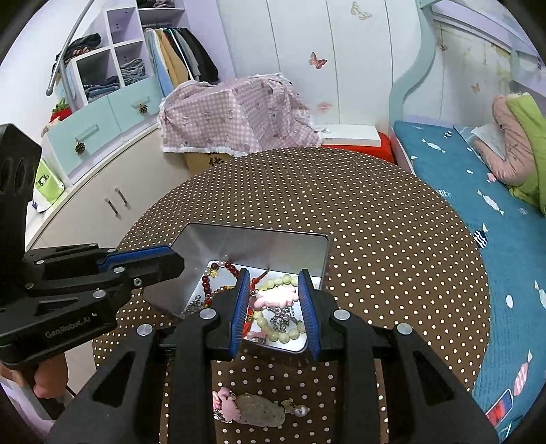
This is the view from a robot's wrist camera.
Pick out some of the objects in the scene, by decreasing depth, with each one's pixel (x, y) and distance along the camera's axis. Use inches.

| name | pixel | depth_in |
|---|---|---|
| white box | [357, 135] | 46.1 |
| cardboard box | [197, 163] | 43.6 |
| pink checkered cloth | [240, 117] | 31.6 |
| gray plastic box | [199, 244] | 8.6 |
| silver chain | [281, 319] | 7.0 |

